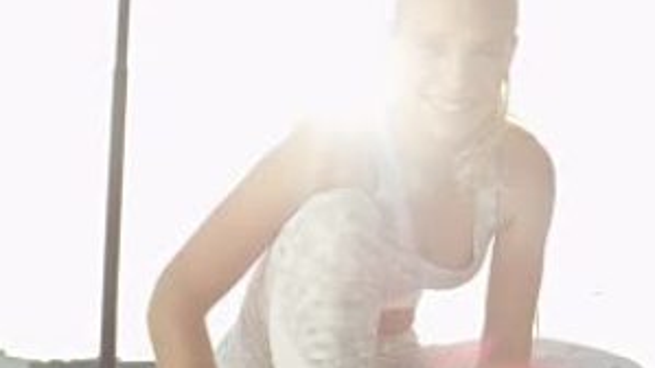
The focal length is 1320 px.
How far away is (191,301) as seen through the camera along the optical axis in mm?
2307

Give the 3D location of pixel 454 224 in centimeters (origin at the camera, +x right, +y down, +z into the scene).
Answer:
(24, 8, 246)

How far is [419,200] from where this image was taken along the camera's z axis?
7.93 feet

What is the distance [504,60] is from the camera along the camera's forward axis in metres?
2.37

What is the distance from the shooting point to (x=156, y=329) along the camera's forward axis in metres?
2.30

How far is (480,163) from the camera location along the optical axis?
2.43 meters

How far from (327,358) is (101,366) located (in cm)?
1447

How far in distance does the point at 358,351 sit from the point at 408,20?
592 mm

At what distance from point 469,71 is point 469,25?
79mm

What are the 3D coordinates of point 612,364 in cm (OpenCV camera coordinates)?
(60, 38, 274)

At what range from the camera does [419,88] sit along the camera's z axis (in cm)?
237

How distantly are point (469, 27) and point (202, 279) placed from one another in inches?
25.1

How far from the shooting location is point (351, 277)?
7.63 ft

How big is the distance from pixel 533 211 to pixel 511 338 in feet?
0.82

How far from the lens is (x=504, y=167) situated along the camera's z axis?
8.10 ft

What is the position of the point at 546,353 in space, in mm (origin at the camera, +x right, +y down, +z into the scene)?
(457, 354, 2720)

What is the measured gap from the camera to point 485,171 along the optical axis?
244cm

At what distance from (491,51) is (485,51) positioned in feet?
0.05
